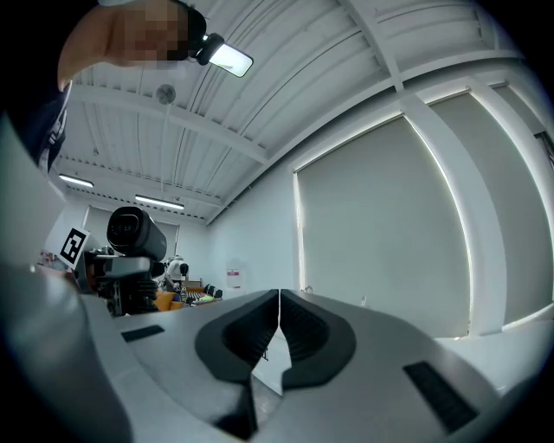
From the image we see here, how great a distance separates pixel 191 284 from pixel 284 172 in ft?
14.487

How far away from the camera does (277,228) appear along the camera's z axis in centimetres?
179.5

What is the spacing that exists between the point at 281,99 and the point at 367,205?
1.572 metres

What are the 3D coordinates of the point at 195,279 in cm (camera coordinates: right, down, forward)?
(-281.3, 195.9, 377.3)

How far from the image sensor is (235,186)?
9.203ft

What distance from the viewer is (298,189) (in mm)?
1883

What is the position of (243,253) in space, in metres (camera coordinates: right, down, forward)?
(-0.642, 0.590, 2.324)

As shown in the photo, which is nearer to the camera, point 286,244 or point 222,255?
point 286,244

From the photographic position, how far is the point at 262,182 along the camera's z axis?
7.708 ft

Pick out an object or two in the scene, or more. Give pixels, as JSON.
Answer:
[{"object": "hair dryer", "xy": [134, 231]}]

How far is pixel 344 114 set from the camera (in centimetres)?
130.2

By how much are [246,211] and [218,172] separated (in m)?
0.969

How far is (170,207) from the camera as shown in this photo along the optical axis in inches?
137.16

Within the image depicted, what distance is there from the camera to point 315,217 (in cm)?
156.9

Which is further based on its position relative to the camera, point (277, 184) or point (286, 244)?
point (277, 184)

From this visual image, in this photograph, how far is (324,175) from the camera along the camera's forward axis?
160.6 centimetres

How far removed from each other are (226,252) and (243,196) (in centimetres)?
136.4
